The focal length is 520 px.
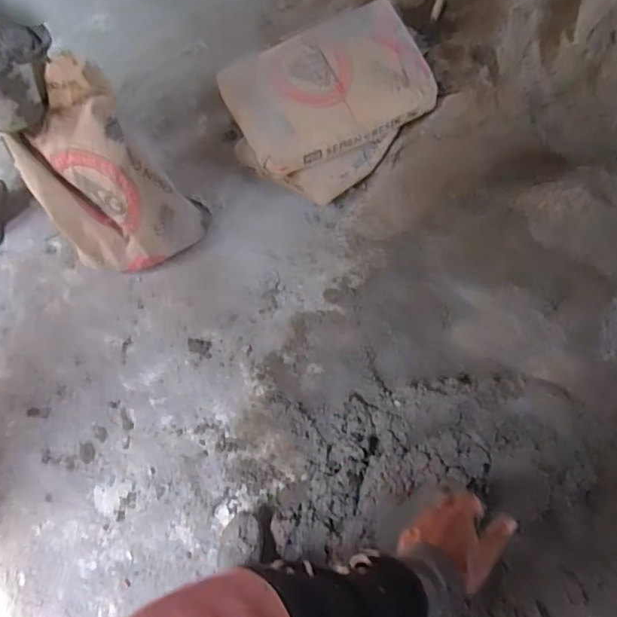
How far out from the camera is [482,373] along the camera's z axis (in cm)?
143.4

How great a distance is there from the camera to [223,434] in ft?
4.547

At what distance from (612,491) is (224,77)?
160.4 centimetres

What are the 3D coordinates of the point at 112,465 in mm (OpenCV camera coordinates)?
(-513, 422, 1361)

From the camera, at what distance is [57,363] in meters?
1.503

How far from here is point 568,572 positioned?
3.838 feet

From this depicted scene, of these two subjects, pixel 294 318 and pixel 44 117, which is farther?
pixel 294 318

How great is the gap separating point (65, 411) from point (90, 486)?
0.732 ft

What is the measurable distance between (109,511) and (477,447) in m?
0.967

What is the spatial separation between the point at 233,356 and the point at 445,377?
60.5cm

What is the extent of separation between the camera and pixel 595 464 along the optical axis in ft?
4.196

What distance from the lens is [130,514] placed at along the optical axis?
4.263 ft

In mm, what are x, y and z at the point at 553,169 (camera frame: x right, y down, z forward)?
(817, -452, 1731)

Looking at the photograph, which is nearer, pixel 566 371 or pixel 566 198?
pixel 566 371

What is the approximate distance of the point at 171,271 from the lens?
1635 millimetres

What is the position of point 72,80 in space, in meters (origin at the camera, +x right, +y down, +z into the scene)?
(-0.499, -0.477, 1.227)

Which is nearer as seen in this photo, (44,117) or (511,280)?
(44,117)

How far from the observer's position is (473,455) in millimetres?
1289

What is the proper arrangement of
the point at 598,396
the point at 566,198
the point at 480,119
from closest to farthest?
the point at 598,396, the point at 566,198, the point at 480,119

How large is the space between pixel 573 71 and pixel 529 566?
1540 millimetres

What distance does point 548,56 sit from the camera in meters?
1.723

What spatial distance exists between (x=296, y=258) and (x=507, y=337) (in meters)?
0.686

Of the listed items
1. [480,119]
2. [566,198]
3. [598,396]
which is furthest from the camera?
[480,119]
